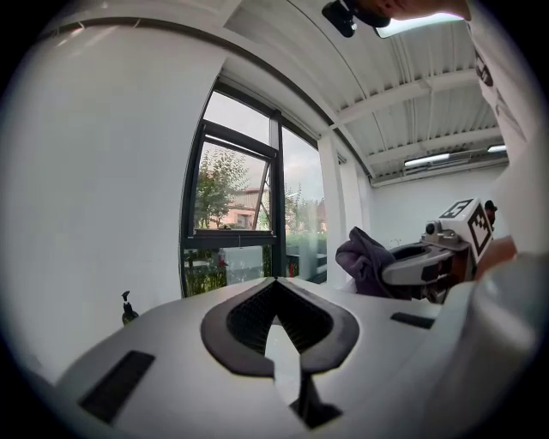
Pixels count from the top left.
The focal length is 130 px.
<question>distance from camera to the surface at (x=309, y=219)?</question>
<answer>About 1.74 m.</answer>
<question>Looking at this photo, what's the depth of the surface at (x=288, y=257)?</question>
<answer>About 1.42 m.</answer>
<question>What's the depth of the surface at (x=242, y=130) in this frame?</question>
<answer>About 1.12 m.</answer>
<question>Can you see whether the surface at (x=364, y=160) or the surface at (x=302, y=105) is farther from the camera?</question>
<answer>The surface at (x=364, y=160).</answer>
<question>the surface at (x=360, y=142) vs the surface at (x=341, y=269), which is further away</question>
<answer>The surface at (x=360, y=142).</answer>
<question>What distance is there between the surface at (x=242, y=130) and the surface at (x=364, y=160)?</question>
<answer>About 2.99 m.</answer>
